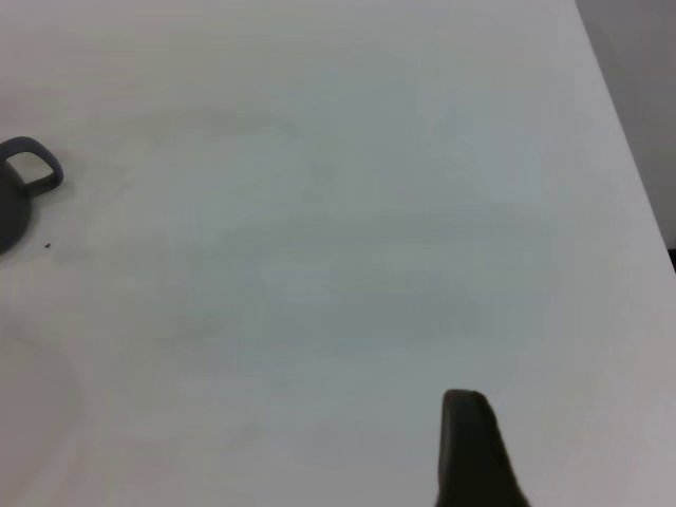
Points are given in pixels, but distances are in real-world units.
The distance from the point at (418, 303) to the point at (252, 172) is 20 cm.
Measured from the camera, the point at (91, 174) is 59 cm away.
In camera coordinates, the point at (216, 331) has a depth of 51 cm.
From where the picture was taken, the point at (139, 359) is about 50 cm away.
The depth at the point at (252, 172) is 59 cm.
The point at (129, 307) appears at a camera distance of 52 cm.
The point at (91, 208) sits 57 cm from the camera.
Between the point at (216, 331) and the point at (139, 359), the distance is 6 cm.
